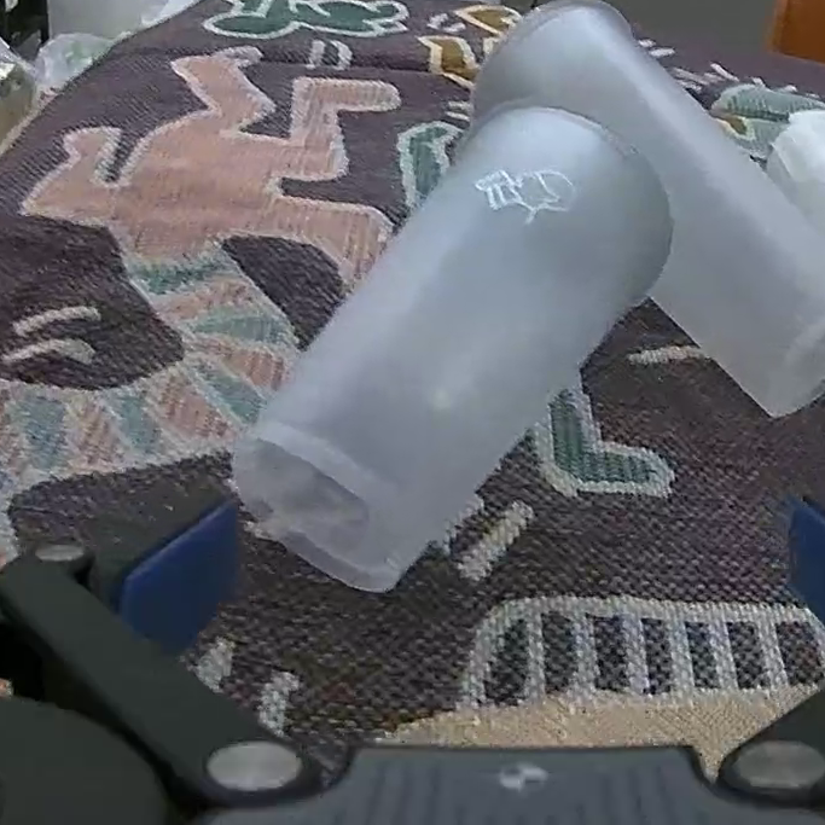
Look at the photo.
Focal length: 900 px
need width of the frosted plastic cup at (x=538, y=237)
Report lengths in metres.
It measures about 0.062 m.

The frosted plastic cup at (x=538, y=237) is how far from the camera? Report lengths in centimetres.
It's 25.7 cm away.

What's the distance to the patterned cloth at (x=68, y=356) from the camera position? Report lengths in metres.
Roughly 0.270 m from the viewpoint.

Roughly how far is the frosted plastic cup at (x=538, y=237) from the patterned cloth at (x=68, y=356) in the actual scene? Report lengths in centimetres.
That's roughly 15.9 cm.

